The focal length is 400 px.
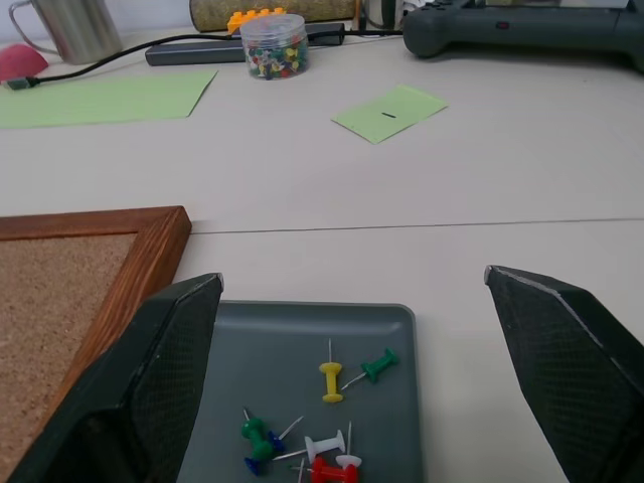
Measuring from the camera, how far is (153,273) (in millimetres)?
181

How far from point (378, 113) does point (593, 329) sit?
0.899ft

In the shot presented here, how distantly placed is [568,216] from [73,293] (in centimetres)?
25.0

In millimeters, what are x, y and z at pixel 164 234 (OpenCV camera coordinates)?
(-76, -4, 199)

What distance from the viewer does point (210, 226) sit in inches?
8.82

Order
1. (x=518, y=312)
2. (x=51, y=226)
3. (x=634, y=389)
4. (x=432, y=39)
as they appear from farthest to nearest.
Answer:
(x=432, y=39) → (x=51, y=226) → (x=518, y=312) → (x=634, y=389)

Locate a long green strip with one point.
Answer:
(101, 98)

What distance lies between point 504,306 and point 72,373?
150mm

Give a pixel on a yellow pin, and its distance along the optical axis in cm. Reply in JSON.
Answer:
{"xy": [331, 379], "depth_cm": 15.0}

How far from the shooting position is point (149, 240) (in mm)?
196

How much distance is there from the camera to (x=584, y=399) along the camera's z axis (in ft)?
0.217

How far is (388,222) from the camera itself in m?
0.219

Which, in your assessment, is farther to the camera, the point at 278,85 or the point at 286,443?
the point at 278,85

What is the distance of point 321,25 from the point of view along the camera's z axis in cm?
44.4

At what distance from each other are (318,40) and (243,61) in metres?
0.087

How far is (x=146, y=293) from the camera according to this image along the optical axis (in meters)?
0.174

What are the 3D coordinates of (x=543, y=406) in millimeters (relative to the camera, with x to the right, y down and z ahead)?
(46, 33, 78)

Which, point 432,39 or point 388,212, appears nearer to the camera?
point 388,212

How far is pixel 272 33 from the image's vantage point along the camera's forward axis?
363 mm
